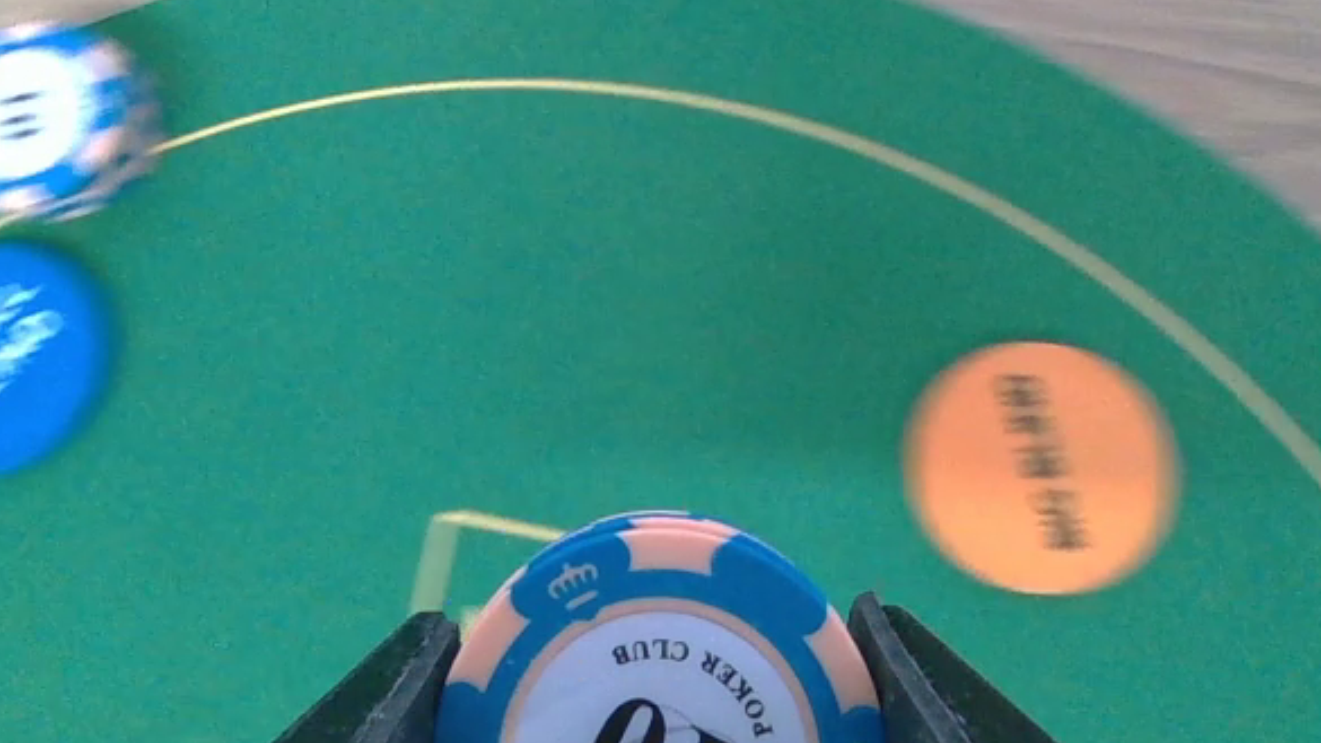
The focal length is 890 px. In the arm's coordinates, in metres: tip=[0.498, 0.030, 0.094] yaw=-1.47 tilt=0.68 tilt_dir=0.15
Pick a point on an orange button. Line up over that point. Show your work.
Orange button: pixel (1039, 466)
Spot straight below the gripper: (658, 659)
Gap right in the picture ≈ 0.071 m
Gap up in the picture ≈ 0.028 m
Picture right, in the arm's axes = (cos(yaw), sin(yaw)) = (cos(-1.47), sin(-1.47)) = (0.101, -0.995)
Picture up, in the arm's axes = (-sin(yaw), cos(yaw)) = (0.995, 0.101)
Move = gap right × picture right + gap up × picture up = 0.071 × (0.101, -0.995) + 0.028 × (0.995, 0.101) = (0.035, -0.068) m
New position = tip + move = (0.498, 0.030) + (0.035, -0.068) = (0.533, -0.038) m
Distance to move = √(0.035² + (-0.068)²) = 0.076 m
Already lined up (within 0.02 m)? 0.076 ≥ 0.02, so no
